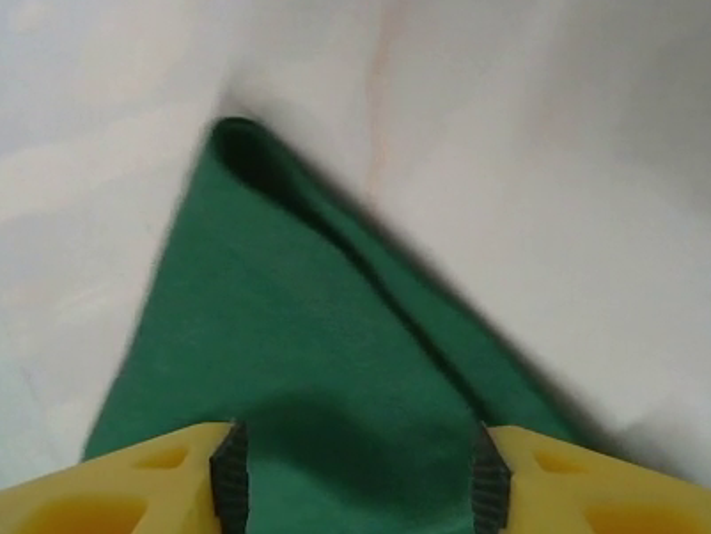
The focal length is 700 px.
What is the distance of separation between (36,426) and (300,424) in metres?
0.237

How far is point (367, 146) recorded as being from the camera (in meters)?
0.155

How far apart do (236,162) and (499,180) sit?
7.1 cm

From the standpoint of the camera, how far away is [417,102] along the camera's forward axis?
0.141 m

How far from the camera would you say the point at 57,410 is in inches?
13.71

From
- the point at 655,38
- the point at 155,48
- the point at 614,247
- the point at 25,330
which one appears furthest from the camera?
the point at 25,330

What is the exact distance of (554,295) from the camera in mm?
141

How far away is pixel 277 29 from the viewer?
15.6 cm

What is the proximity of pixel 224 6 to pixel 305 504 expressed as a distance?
0.483 feet

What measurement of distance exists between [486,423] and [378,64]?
0.084 m

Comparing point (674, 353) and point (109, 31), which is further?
point (109, 31)

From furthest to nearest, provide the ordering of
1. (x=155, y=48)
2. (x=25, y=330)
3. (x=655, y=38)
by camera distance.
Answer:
(x=25, y=330) → (x=155, y=48) → (x=655, y=38)

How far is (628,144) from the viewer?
11.9 centimetres

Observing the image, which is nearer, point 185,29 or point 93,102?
point 185,29

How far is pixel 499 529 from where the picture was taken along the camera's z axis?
0.084 metres

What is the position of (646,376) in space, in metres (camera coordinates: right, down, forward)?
(0.056, 0.021, 0.136)

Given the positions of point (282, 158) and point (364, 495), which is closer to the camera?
point (282, 158)

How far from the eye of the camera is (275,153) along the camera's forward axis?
0.556 ft

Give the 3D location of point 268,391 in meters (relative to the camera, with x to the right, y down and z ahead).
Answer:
(-0.026, 0.036, 0.210)

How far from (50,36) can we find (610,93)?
7.02 inches

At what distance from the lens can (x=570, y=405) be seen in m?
0.151

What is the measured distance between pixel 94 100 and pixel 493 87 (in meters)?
0.140

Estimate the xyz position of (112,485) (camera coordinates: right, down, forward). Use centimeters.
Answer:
(-2.5, 2.2, 7.4)
